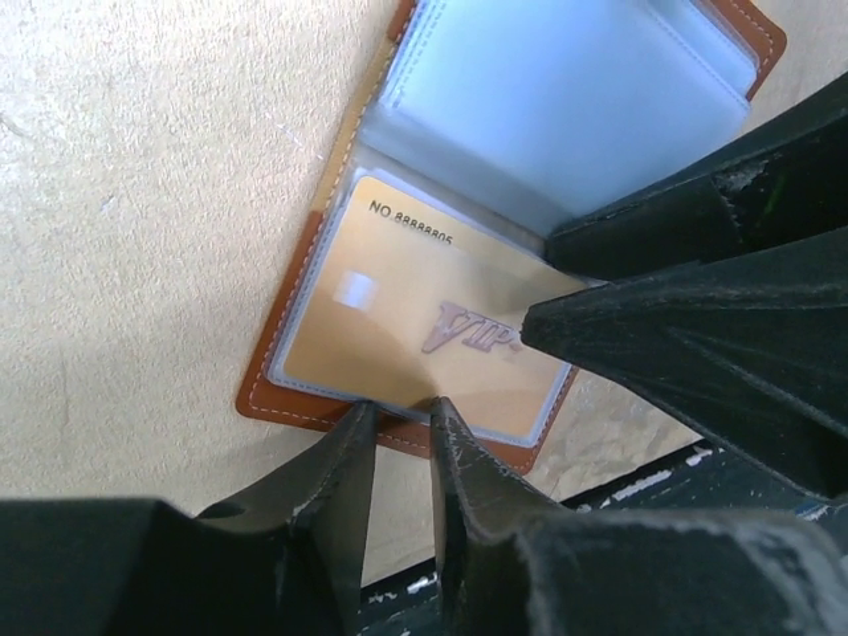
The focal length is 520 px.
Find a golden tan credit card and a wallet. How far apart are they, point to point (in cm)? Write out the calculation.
Golden tan credit card: pixel (411, 305), depth ≈ 14.3 cm
Wallet: pixel (501, 119), depth ≈ 12.9 cm
Difference in the image plane ≈ 5.1 cm
Depth difference = 14.3 - 12.9 = 1.4 cm
Straight-line distance = √(difference in the image plane² + depth difference²) = √(5.1² + 1.4²) = 5.3 cm
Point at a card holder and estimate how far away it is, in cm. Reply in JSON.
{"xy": [732, 39], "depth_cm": 14.6}
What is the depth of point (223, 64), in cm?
11.3
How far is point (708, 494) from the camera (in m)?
0.226
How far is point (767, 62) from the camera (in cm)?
16.9
